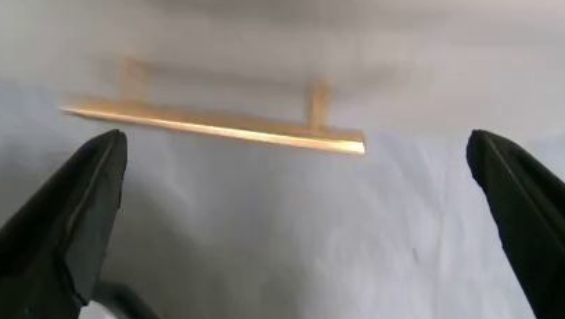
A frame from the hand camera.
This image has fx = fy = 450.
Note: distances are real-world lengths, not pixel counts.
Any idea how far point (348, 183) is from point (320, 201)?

4.9 cm.

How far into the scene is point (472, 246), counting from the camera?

68.7 cm.

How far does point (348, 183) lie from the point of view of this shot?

67.8 cm.

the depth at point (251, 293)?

65.8 cm.

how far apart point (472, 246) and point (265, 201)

31.8 cm.

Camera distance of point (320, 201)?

68.0 cm.

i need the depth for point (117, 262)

65.3 cm.

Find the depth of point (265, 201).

67.5 cm.

